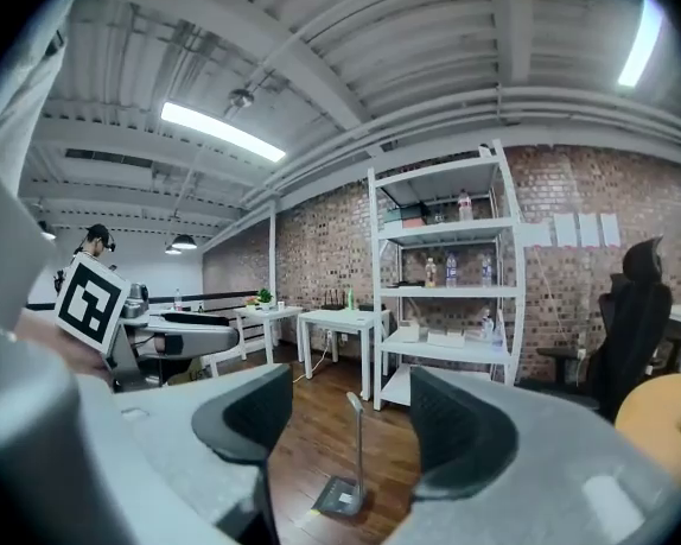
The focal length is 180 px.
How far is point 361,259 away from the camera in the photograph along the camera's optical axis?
2.046 m

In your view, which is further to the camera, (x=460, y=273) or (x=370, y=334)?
(x=370, y=334)

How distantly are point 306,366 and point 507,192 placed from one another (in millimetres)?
2246

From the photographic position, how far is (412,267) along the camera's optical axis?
1692mm

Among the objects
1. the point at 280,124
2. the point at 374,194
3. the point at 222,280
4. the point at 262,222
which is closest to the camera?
the point at 374,194

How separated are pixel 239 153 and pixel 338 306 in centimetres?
250.6

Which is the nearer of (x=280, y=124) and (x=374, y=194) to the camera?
(x=374, y=194)

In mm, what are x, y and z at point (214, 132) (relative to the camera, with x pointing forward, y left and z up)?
(1127, 1081, 1182)

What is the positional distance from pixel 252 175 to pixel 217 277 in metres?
3.484

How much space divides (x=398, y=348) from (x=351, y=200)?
1747 mm

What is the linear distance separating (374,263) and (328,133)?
1854 mm

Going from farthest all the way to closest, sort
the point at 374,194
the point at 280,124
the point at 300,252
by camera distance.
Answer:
1. the point at 300,252
2. the point at 280,124
3. the point at 374,194

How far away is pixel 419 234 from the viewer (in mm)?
1121

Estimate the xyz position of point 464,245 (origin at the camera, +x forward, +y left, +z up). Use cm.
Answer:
(140.5, -111.5, 25.3)

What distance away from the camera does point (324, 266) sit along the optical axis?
93.16 inches

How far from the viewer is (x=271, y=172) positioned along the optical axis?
8.894 feet

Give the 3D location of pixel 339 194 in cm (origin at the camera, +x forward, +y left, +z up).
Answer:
(223.3, 1.4, 102.1)

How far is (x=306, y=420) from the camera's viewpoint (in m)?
1.142

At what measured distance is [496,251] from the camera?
122.1 cm

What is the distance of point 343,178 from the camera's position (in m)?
2.189

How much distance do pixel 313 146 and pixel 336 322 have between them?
2.280m

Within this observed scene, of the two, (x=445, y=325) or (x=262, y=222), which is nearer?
(x=445, y=325)

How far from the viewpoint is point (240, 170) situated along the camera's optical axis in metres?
2.428
